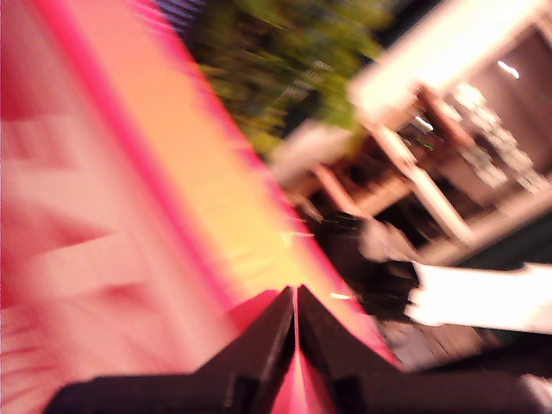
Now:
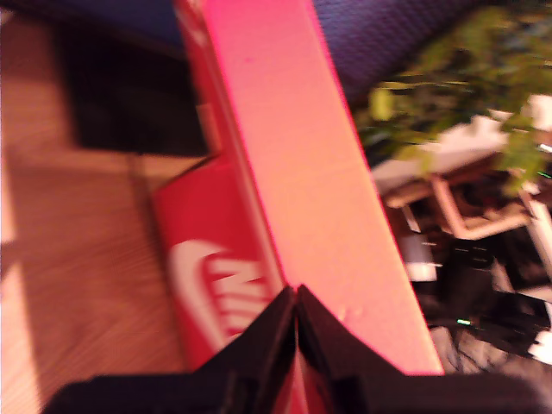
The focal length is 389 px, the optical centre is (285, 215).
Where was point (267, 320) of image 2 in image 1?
on the gripper
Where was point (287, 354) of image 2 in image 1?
on the gripper
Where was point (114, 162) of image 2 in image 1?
out of view
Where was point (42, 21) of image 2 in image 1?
out of view
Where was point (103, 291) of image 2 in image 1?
out of view
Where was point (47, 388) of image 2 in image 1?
out of view
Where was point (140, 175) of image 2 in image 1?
out of view
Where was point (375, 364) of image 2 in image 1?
on the gripper
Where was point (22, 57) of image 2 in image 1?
out of view
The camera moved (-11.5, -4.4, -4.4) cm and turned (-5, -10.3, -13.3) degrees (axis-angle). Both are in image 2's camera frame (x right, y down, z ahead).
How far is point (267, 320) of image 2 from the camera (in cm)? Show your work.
Match in image 1: it moves with the camera, so can't triangulate
Depth ≈ 10.4 cm
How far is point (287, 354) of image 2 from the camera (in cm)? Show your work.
Match in image 1: it moves with the camera, so can't triangulate
Depth ≈ 10.5 cm
